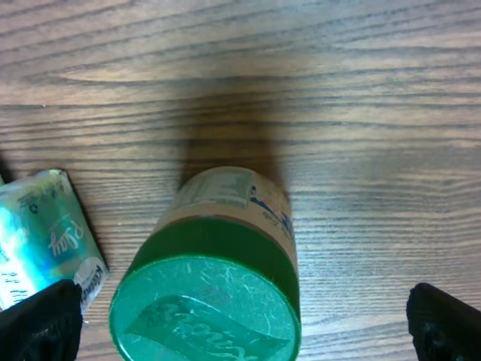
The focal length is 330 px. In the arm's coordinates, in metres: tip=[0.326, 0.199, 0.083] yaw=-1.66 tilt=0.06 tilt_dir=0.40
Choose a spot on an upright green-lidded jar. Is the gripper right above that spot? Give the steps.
Upright green-lidded jar: at (210, 300)
Spot straight below the gripper: (252, 291)
Error right in the picture ≈ -0.013 m
Error up in the picture ≈ -0.004 m
Picture right, in the arm's axes = (cos(yaw), sin(yaw)) = (cos(-1.66), sin(-1.66)) = (-0.089, -0.996)
Picture up, in the arm's axes = (-sin(yaw), cos(yaw)) = (0.996, -0.089)
Move = error right × picture right + error up × picture up = -0.013 × (-0.089, -0.996) + (-0.004) × (0.996, -0.089) = (-0.003, 0.013) m
Target = tip + move = (0.326, 0.199) + (-0.003, 0.013) = (0.323, 0.212) m
Length of the move = √((-0.003)² + 0.013²) = 0.013 m
Lined up (within 0.02 m)? 0.013 < 0.02, so yes
